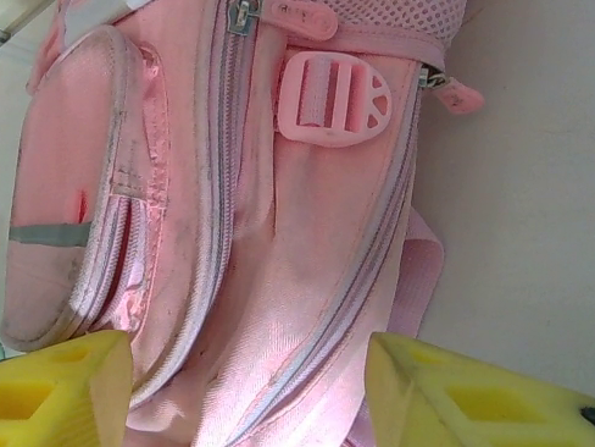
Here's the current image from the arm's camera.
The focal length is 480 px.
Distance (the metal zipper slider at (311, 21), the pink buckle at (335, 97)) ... 3.0 cm.
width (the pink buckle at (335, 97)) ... 4.1 cm.
